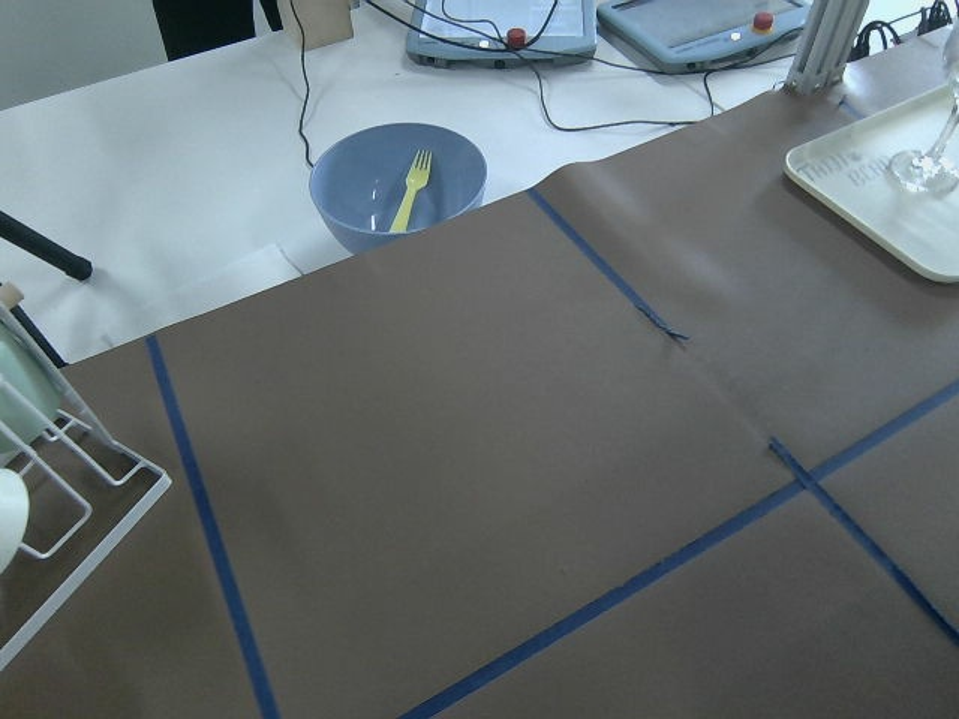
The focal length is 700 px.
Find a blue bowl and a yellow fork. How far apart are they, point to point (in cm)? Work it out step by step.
Blue bowl: pixel (357, 180), depth ≈ 80.6 cm
Yellow fork: pixel (417, 176), depth ≈ 82.5 cm
Difference in the image plane ≈ 6.8 cm
Depth difference = 82.5 - 80.6 = 1.9 cm
Distance = √(difference in the image plane² + depth difference²) = √(6.8² + 1.9²) = 7.1 cm
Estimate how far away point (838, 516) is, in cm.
49.9
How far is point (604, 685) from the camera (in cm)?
43.4
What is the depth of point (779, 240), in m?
0.67
